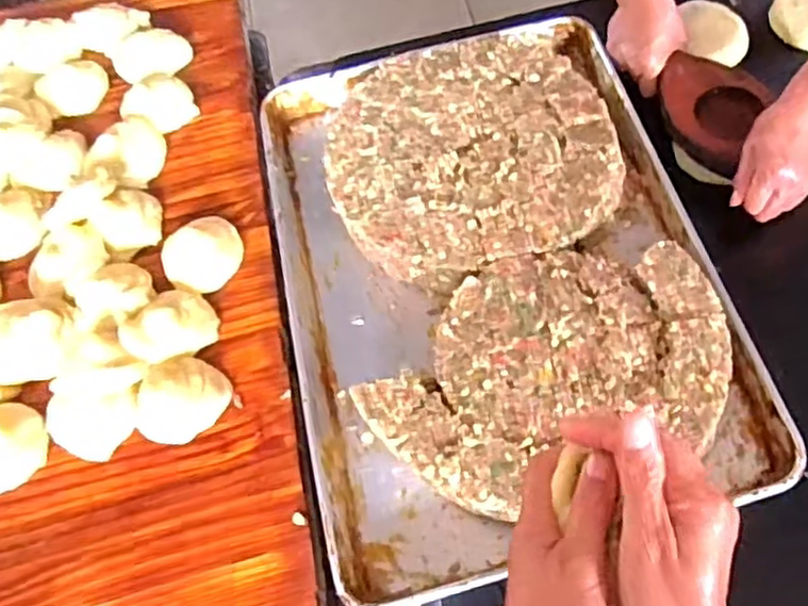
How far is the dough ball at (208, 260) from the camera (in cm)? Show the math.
Edges: (160, 253), (245, 253)
Actual size ≈ 8.5 cm
Apparent size = 245 - 160 = 85 px
Focal length ≈ 730 px
Distance = focal length · actual size / apparent size = 730 · 8.5 / 85 = 73.0 cm
